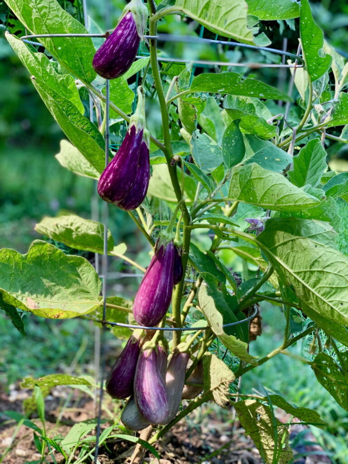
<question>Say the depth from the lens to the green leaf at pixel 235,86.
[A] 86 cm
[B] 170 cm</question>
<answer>[A]</answer>
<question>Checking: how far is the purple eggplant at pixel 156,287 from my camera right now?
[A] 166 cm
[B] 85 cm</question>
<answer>[B]</answer>
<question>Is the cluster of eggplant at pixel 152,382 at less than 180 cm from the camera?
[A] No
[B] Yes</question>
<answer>[B]</answer>
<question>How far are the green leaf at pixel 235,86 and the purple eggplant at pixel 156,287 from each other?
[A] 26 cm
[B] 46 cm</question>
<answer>[A]</answer>
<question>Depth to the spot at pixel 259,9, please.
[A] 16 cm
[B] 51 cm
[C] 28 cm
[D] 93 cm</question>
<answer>[D]</answer>
